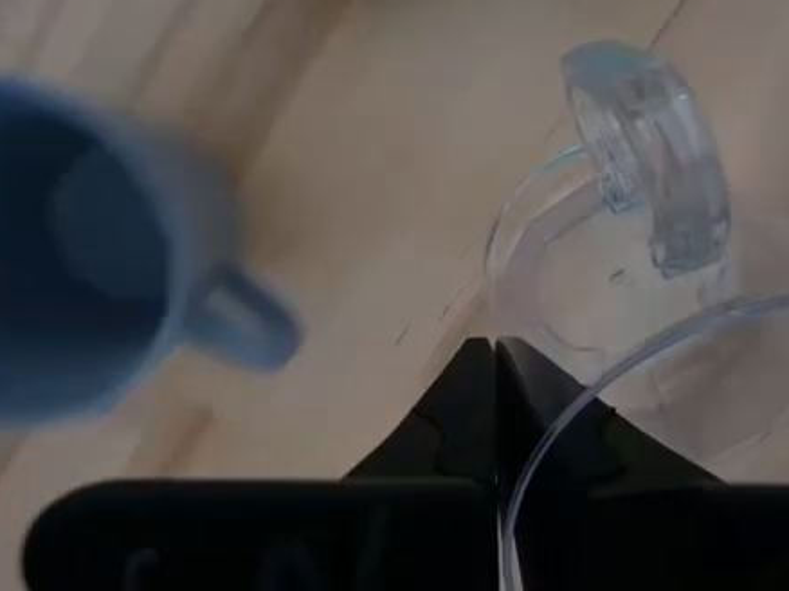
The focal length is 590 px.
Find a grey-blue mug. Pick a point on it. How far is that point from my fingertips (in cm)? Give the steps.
Where the fingertips would meet: pixel (501, 373), depth ≈ 11.0 cm
Grey-blue mug: pixel (13, 251), depth ≈ 19.7 cm
Forward = object depth − fingertip depth = 19.7 − 11.0 = 8.7 cm
Right of the fingertips ≈ -15.8 cm
Down from the fingertips ≈ -2.6 cm
Straight-line distance = √(forward² + right² + down²) = √(8.7² + (-15.8)² + (-2.6)²) = 18.2 cm
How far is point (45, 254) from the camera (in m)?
0.218
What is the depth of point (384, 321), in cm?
25.5
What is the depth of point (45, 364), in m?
0.168
